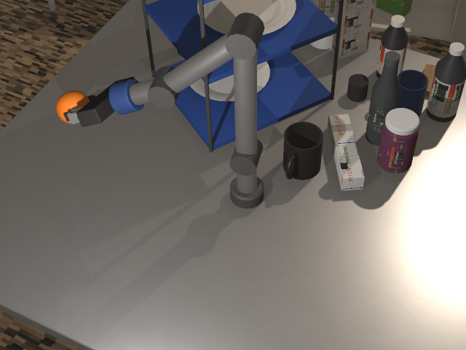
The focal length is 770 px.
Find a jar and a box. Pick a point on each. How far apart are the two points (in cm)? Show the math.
Jar: pixel (398, 140), depth ≈ 155.3 cm
Box: pixel (345, 152), depth ≈ 162.4 cm
Difference across the image ≈ 10.0 cm
Depth difference = 162.4 − 155.3 = 7.1 cm
Straight-line distance = √(difference across the image² + depth difference²) = √(10.0² + 7.1²) = 12.3 cm
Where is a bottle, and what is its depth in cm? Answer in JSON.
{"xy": [447, 85], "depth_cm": 165.0}
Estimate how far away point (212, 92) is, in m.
1.780
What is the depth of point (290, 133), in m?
1.621
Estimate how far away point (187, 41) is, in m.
1.615
